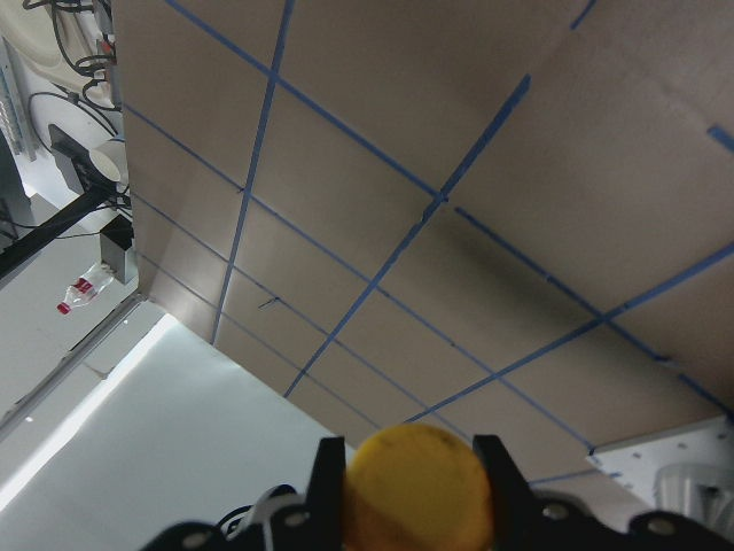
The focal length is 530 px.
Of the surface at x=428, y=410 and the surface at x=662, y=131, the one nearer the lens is the surface at x=662, y=131.
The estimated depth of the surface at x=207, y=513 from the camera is 222.5 cm.
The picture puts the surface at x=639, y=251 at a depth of 53.8 cm.
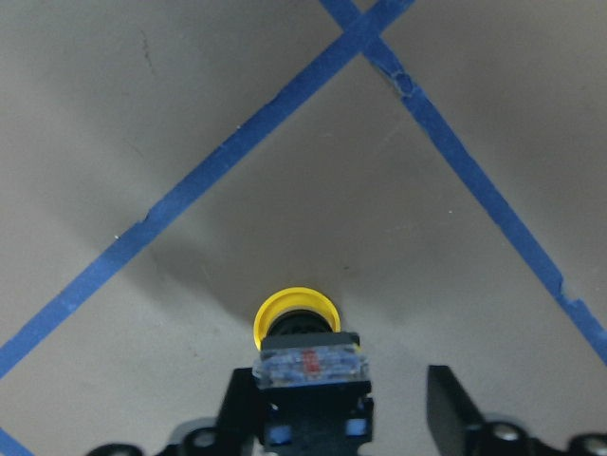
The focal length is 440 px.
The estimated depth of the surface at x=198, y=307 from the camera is 19.5 cm.
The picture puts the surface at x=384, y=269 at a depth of 20.0 cm.
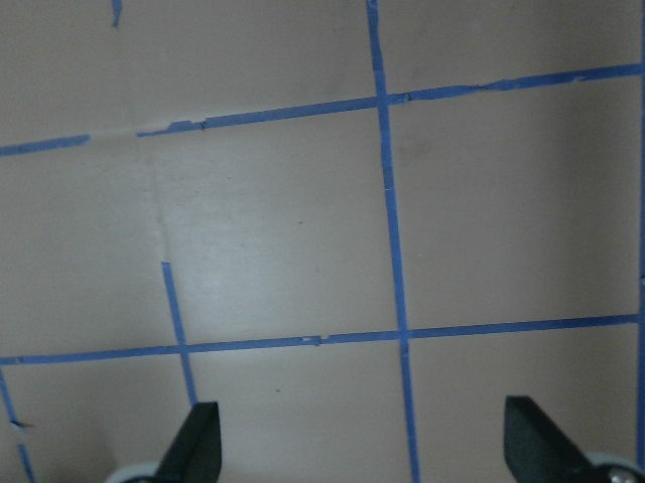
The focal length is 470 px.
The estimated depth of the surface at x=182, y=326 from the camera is 52.3 cm.
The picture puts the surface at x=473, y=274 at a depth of 47.6 cm.
